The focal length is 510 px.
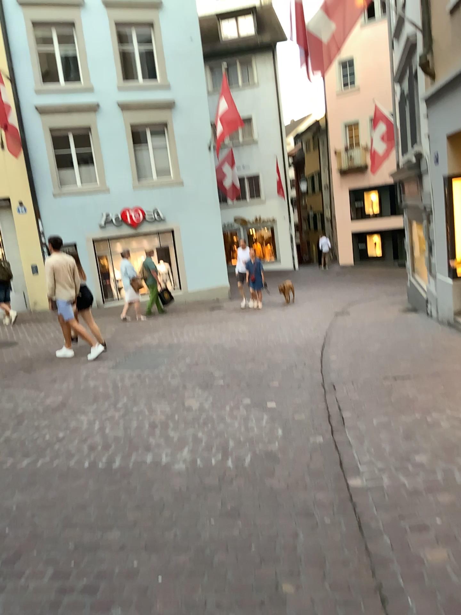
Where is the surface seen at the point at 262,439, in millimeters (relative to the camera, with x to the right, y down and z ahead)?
(239, 1025, 3775)

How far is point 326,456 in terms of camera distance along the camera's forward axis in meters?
3.42

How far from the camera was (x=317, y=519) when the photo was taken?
2.65m

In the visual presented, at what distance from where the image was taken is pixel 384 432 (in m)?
3.74

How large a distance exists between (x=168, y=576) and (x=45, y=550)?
2.23 feet

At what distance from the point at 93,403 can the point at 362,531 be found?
3.04 m

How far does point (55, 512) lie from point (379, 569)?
1.75 metres

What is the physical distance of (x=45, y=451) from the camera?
12.2 ft

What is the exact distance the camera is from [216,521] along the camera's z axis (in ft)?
8.76

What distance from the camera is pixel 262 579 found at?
7.15ft

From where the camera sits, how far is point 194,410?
453 cm

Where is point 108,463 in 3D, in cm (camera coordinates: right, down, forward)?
(-82, 110, 346)

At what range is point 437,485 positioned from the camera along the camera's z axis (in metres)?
2.87

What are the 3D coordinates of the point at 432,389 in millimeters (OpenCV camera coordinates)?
(1827, 796, 4605)

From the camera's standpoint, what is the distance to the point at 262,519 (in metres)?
2.67
